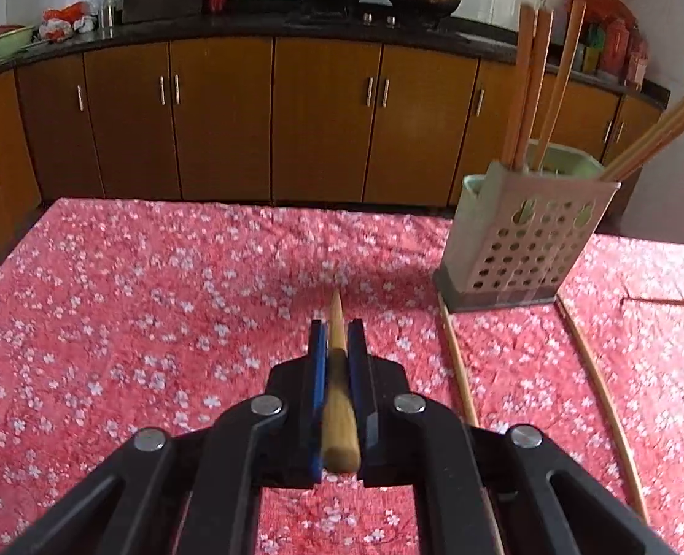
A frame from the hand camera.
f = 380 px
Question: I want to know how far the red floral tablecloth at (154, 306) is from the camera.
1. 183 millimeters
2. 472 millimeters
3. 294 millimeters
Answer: 3

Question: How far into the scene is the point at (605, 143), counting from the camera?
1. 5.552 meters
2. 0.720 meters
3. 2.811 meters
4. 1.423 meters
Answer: 4

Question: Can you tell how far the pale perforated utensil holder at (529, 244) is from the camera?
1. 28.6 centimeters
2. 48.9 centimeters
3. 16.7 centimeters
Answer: 1

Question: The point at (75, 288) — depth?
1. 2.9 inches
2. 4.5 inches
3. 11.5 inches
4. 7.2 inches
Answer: 3

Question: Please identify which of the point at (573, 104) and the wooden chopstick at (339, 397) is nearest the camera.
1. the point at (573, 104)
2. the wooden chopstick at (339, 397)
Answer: 2

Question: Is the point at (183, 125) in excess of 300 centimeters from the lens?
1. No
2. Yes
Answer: 1

